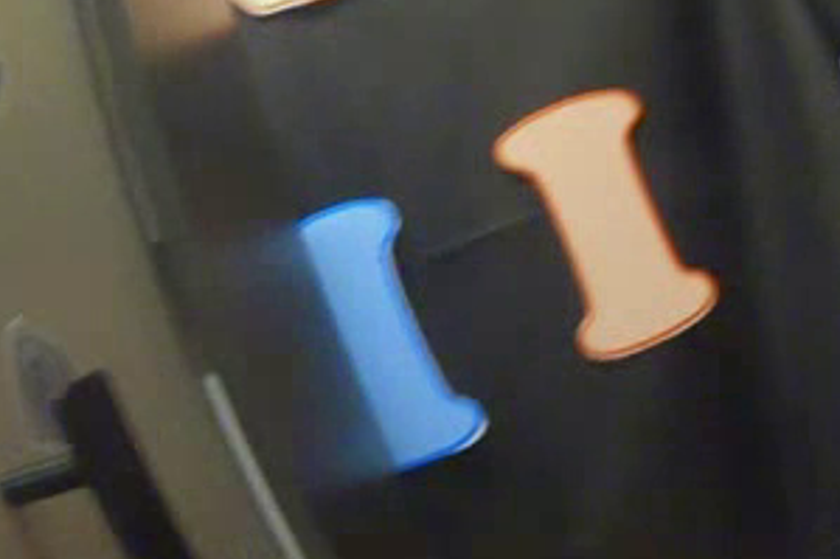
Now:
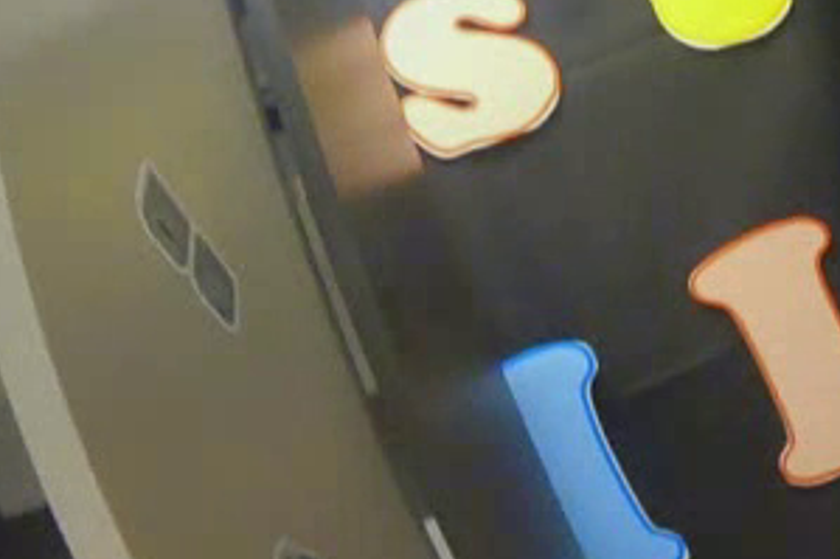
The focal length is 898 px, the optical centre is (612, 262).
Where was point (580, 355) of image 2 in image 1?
[382, 214]
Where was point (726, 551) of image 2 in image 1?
[521, 424]
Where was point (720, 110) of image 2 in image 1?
out of view
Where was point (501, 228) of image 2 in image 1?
[311, 87]
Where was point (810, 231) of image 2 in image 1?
[621, 105]
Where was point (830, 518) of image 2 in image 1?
[627, 397]
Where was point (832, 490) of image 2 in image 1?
[630, 366]
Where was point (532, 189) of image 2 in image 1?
[345, 49]
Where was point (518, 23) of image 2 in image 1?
out of view
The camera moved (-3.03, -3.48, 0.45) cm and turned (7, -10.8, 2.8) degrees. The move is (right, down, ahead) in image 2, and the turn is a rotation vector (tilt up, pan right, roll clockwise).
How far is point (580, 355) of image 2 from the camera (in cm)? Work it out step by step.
Same point in image 1: (382, 214)
Lens distortion: too large to triangulate
Estimated depth ≈ 85.9 cm
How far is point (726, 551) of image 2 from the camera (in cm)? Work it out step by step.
Same point in image 1: (521, 424)
Lens distortion: too large to triangulate
Estimated depth ≈ 87.6 cm
